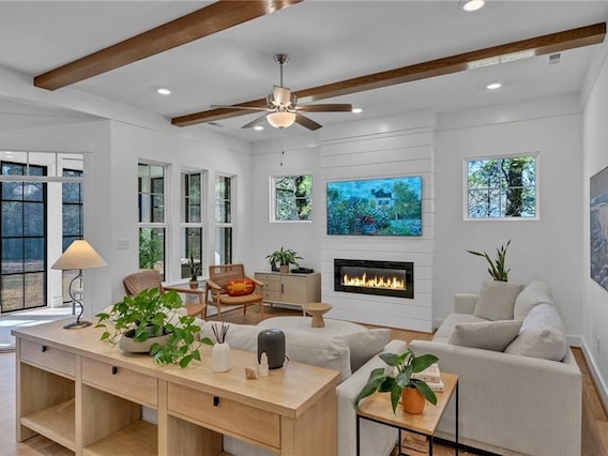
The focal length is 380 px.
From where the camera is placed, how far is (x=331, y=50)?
3.33 m

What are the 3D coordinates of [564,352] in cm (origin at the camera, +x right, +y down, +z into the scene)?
(157, 75, 233)

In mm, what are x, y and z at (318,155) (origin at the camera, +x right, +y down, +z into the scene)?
(239, -1205, 6396)

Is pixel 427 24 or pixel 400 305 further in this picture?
pixel 400 305

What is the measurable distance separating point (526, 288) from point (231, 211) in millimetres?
4597

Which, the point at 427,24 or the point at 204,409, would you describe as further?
the point at 427,24

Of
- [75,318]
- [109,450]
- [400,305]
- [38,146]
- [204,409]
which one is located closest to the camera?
[204,409]

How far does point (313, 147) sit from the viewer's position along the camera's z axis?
6.41 metres

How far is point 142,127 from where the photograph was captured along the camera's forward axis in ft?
16.6

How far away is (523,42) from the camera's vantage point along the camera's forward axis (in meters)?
3.16

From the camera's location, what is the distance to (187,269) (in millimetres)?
5978

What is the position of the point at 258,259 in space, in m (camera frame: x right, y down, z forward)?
(-0.84, 0.58, 7.05)

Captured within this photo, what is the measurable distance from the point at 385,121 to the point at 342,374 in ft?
13.7

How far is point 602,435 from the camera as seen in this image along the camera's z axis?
8.65 ft

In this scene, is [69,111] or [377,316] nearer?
[69,111]

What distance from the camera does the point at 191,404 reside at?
1.71 meters

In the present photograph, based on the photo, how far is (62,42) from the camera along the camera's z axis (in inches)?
123

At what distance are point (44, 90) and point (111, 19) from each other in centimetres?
179

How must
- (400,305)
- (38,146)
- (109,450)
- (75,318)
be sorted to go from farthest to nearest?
(400,305) > (38,146) > (75,318) > (109,450)

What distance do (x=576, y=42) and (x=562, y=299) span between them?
9.55 feet

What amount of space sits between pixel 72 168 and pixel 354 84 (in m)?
4.91

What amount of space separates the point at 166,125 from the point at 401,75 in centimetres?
332

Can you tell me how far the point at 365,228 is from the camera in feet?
18.4
